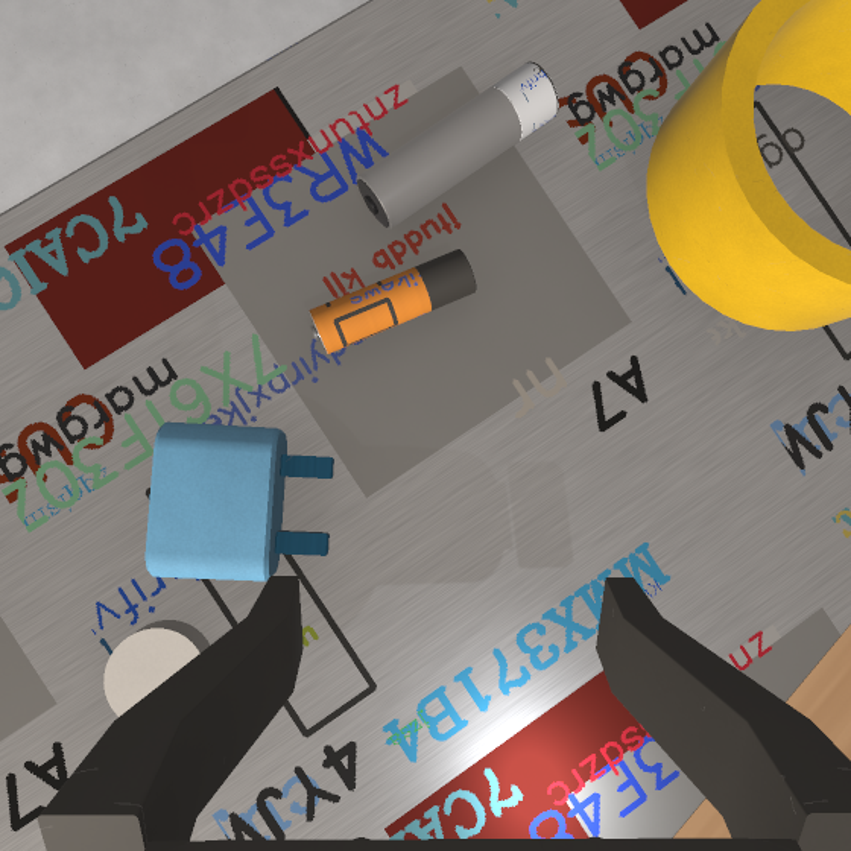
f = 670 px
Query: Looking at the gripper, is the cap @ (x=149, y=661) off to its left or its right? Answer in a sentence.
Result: For alignment with the cap @ (x=149, y=661), the direction of travel is left.
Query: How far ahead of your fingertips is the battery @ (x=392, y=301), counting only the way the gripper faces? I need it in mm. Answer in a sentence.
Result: The forward distance from the fingertips along the gripper's pointing direction to the battery @ (x=392, y=301) is 59 mm.
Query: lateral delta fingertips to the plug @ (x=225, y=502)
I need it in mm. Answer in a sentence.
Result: Compared with the fingertips, the plug @ (x=225, y=502) sits off to the side by 60 mm left.
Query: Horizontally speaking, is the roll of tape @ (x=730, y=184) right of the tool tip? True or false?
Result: true
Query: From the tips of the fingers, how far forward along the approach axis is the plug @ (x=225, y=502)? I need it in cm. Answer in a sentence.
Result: The forward offset of the plug @ (x=225, y=502) from the gripper's fingertips along the gripper's axis is 2.2 cm.
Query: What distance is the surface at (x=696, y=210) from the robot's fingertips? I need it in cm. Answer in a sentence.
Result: Measured at the fingertips, my distance to the surface at (x=696, y=210) is 13.3 cm.
